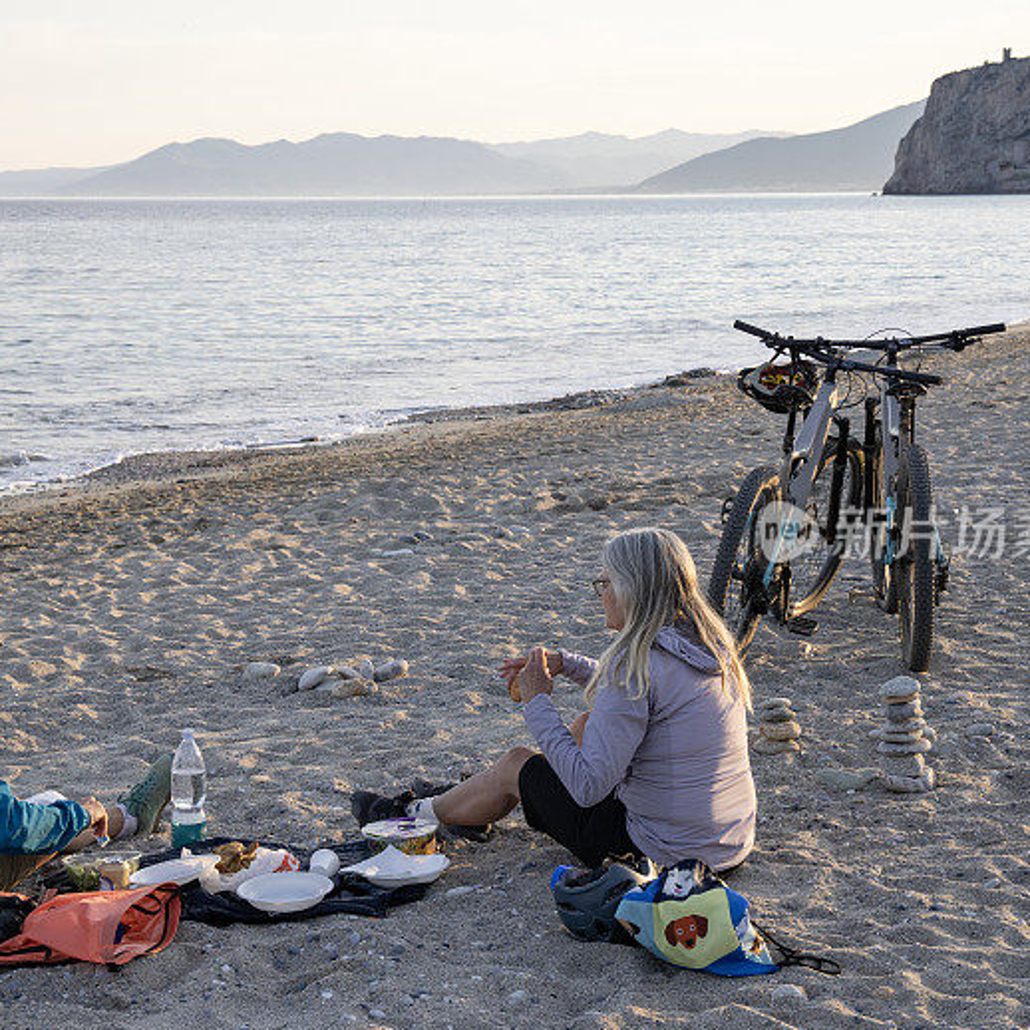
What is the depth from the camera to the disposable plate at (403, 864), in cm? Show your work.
Edges: (343, 870), (449, 864)
True size across the view ≈ 34.4 cm
Size in pixels = √((449 - 343)² + (870 - 864)²) = 106 px
Focal length ≈ 1350 px
Distance from the camera = focal length × true size / size in pixels = 1350 × 34.4 / 106 = 438.1 cm
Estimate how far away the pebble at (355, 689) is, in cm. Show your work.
Edges: (328, 690), (375, 684)
True size across the view ≈ 23.5 cm
Size in pixels = √((375 - 328)² + (690 - 684)²) = 47 px
Distance from the camera = focal length × true size / size in pixels = 1350 × 23.5 / 47 = 675.0 cm
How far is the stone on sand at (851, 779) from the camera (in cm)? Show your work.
Edges: (813, 778), (879, 777)
True size across the view ≈ 25.0 cm
Size in pixels = √((879 - 813)² + (778 - 777)²) = 66 px
Distance from the camera = focal length × true size / size in pixels = 1350 × 25.0 / 66 = 511.4 cm
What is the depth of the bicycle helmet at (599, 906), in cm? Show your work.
Edges: (551, 877), (652, 877)
True size across the view ≈ 29.5 cm
Size in pixels = 652 - 551 = 101 px
Distance from the camera = focal length × true size / size in pixels = 1350 × 29.5 / 101 = 394.3 cm
